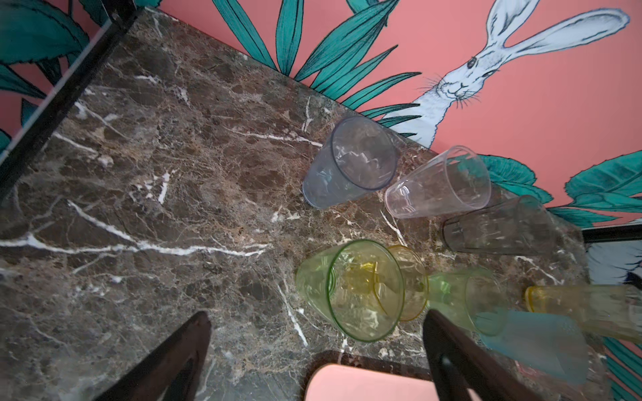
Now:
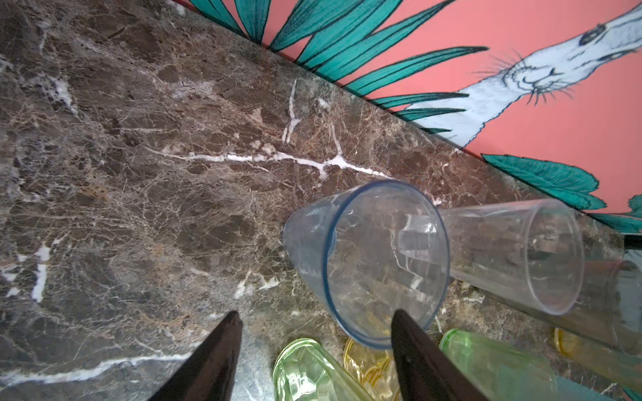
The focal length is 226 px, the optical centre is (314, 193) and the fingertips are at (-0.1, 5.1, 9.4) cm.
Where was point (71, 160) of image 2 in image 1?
[184, 129]
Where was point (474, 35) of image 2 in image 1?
[412, 65]
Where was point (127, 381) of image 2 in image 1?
[204, 261]
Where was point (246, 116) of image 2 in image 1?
[280, 114]
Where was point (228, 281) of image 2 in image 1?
[267, 210]
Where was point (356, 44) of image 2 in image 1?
[346, 75]
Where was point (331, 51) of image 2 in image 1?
[331, 80]
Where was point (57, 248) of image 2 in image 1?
[173, 175]
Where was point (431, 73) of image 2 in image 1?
[393, 90]
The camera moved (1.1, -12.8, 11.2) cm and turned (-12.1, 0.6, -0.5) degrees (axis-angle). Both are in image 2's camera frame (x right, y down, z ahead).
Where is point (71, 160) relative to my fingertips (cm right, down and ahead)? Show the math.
In image 1: (184, 129)
Lens distortion: small
Corrected for the turn = (184, 129) rotated by (12.1, -0.6, 0.5) degrees = (170, 71)
Parallax in x = 170 - 71 = 99 px
Pixels from centre = 170 - 314 = -144 px
Depth = (focal length * move right - pixels from centre * move ahead) / parallax = (226 * 1.1 - (-144) * 11.2) / 99 = (248.6 - (-1612.8)) / 99 = 1861.4 / 99 = 18.8 cm
Right of the camera: about -20.2 cm
Down from the camera: about -2.5 cm
Offset = (right, down, depth) - fingertips = (-20.2, -2.5, 18.8) - (-0.1, 5.1, 9.4) = (-20.1, -7.6, 9.4) cm
Between the fingers? no
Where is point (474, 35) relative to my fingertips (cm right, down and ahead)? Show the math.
In image 1: (412, 65)
Lens distortion: small
Corrected for the turn = (412, 65) rotated by (12.1, -0.6, 0.5) degrees = (426, -6)
Parallax in x = 426 - 474 = -48 px
Pixels from centre = 426 - 314 = 112 px
Depth = (focal length * move right - pixels from centre * move ahead) / parallax = (226 * 1.1 - 112 * 11.2) / (-48) = (248.6 - 1254.4) / (-48) = -1005.8 / (-48) = 21.0 cm
Right of the camera: about 15.0 cm
Down from the camera: about -13.7 cm
Offset = (right, down, depth) - fingertips = (15.0, -13.7, 21.0) - (-0.1, 5.1, 9.4) = (15.1, -18.8, 11.6) cm
Between the fingers? no
